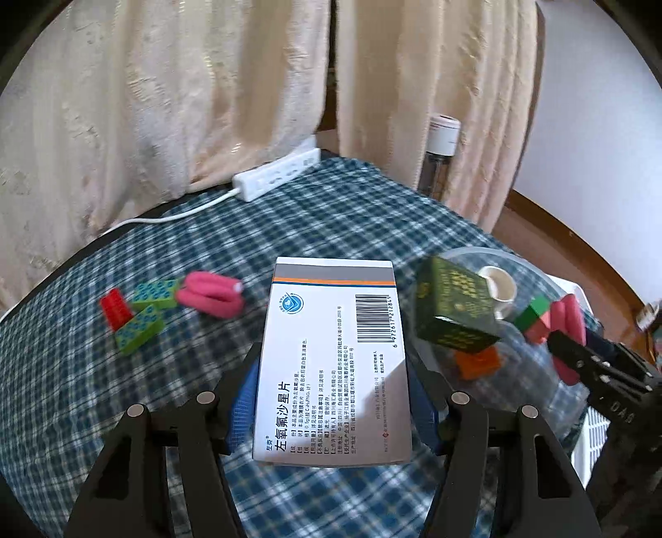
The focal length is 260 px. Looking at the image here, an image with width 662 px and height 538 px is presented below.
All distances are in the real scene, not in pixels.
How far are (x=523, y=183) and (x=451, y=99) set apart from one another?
1.883 meters

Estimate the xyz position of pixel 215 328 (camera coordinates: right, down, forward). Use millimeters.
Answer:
(-112, 45, 224)

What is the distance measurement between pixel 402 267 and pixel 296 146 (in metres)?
0.287

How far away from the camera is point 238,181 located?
360 millimetres

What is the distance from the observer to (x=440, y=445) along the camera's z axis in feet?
0.199

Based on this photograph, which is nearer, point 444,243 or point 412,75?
point 444,243

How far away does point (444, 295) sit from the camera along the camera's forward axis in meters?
0.170

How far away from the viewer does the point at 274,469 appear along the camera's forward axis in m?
0.143

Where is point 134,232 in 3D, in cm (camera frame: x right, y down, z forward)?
(-34.0, -8.5, 33.8)

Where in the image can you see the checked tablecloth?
(76, 386)

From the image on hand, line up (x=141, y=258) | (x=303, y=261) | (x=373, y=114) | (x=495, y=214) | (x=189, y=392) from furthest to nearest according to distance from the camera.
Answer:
(x=495, y=214), (x=373, y=114), (x=141, y=258), (x=189, y=392), (x=303, y=261)

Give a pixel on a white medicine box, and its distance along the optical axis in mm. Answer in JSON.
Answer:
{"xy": [331, 360], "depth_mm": 102}

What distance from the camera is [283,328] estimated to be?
10.9 cm

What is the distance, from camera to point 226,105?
34.6 cm

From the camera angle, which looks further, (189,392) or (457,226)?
(457,226)

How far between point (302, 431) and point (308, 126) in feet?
1.419

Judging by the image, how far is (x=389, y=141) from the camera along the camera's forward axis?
0.509 meters

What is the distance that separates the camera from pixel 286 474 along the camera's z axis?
0.141m

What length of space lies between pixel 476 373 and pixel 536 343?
0.365 ft
